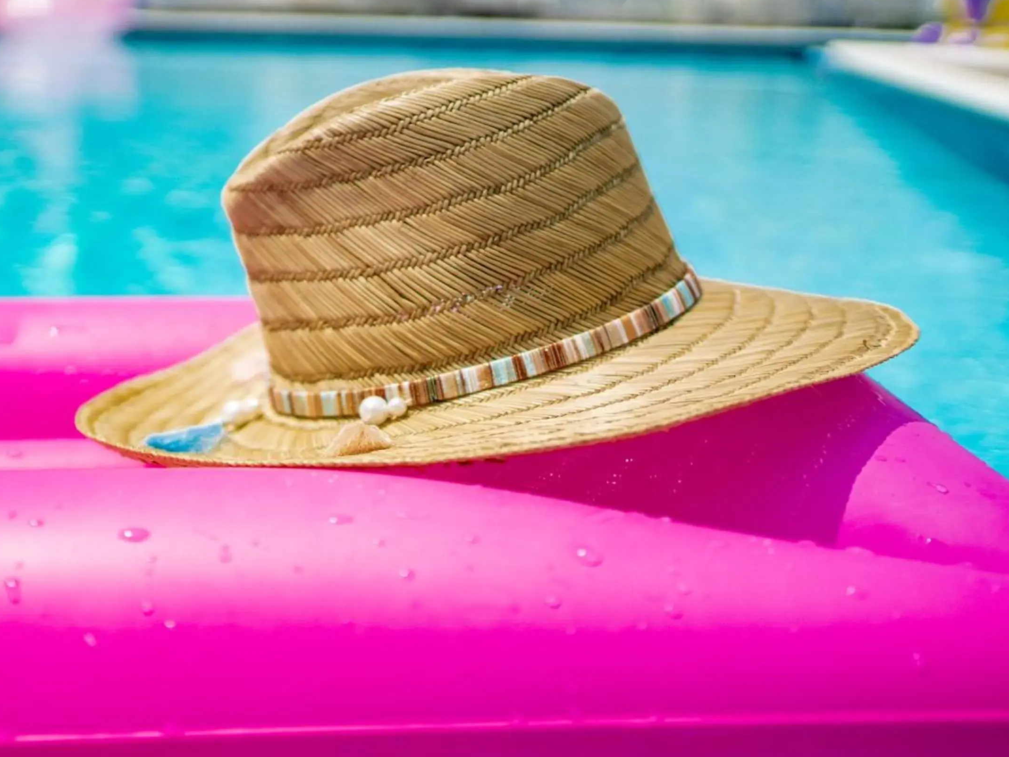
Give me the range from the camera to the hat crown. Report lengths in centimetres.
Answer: 86.8 centimetres
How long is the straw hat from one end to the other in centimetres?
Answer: 34.7 centimetres
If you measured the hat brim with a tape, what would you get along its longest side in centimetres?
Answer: 34.0 centimetres
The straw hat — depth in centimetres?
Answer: 86.3 centimetres
